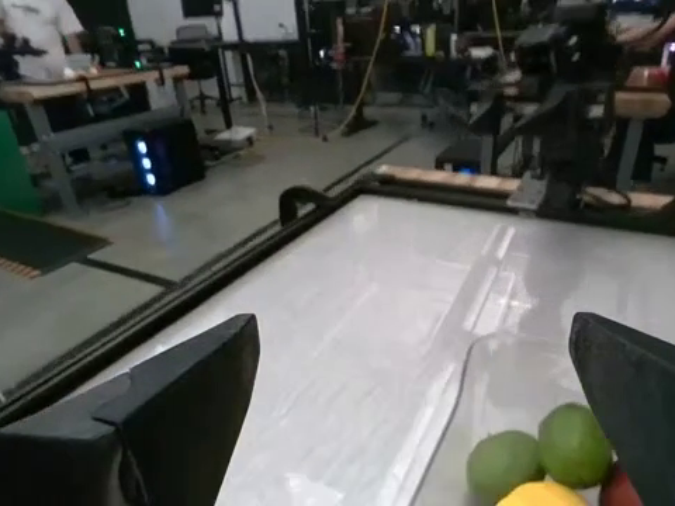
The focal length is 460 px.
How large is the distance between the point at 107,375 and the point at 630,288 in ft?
1.936

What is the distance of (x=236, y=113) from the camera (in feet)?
19.530

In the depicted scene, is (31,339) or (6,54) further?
(6,54)

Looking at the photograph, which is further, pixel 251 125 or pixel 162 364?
pixel 251 125

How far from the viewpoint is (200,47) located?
13.756 ft

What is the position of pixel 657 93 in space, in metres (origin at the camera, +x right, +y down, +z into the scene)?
(1.220, -0.610, 1.637)

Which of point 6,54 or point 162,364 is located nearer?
point 162,364

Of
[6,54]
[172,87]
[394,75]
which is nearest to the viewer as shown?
[6,54]

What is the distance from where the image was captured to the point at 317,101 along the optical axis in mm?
5314

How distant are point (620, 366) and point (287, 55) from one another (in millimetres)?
5504

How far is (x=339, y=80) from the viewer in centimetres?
501.2

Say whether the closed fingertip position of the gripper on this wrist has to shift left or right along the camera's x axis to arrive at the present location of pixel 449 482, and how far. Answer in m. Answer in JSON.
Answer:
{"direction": "right", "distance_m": 0.063}

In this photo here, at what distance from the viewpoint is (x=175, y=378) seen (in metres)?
0.074

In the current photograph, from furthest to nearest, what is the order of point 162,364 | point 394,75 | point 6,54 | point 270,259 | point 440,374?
point 394,75 > point 6,54 > point 270,259 > point 440,374 > point 162,364

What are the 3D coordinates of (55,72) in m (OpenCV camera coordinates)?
(-1.887, -1.215, 3.202)

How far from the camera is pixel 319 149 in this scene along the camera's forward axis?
4.648 m

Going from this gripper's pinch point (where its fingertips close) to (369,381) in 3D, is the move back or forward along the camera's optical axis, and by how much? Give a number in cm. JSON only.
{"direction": "forward", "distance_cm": 32.0}

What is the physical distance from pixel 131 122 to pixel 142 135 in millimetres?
183

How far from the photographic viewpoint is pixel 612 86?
456 millimetres

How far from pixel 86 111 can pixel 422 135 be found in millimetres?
3112

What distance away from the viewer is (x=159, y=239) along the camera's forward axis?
9.692 ft

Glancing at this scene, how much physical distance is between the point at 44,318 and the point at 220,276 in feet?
6.754

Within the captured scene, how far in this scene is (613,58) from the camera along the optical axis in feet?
1.684

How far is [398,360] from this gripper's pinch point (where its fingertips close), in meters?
0.356

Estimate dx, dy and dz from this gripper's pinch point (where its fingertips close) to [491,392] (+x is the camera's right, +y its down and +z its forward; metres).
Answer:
(0.090, 0.078, 0.203)

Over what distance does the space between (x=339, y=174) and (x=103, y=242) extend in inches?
72.20

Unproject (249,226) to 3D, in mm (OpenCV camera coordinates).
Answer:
(-562, -168, 3009)
